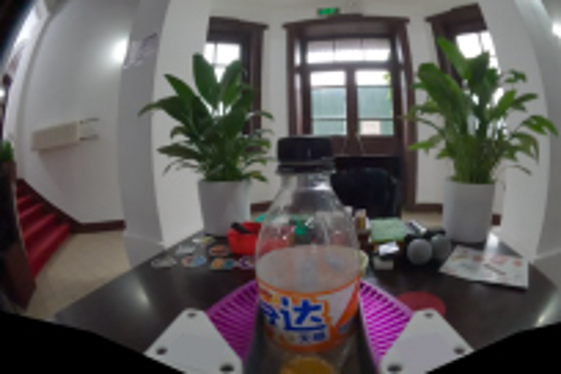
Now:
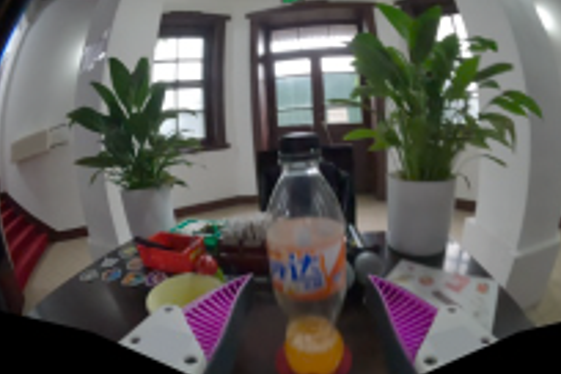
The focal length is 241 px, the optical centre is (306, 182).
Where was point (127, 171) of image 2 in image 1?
[205, 164]
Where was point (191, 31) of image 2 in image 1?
[228, 38]
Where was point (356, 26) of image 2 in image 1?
[388, 40]
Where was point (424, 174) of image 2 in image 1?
[473, 178]
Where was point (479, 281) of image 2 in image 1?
[515, 260]
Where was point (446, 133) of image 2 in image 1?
[488, 147]
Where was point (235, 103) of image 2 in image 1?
[271, 111]
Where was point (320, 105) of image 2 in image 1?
[353, 117]
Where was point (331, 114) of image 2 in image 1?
[364, 125]
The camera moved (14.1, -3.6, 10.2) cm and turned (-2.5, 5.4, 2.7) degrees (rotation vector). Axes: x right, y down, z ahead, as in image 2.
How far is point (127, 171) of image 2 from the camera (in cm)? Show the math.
Match in image 1: (205, 164)
Lens distortion: too large to triangulate
Depth ~ 53.4 cm
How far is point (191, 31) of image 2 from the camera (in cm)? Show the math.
Match in image 1: (228, 38)
Lens distortion: too large to triangulate
Depth ~ 285.2 cm
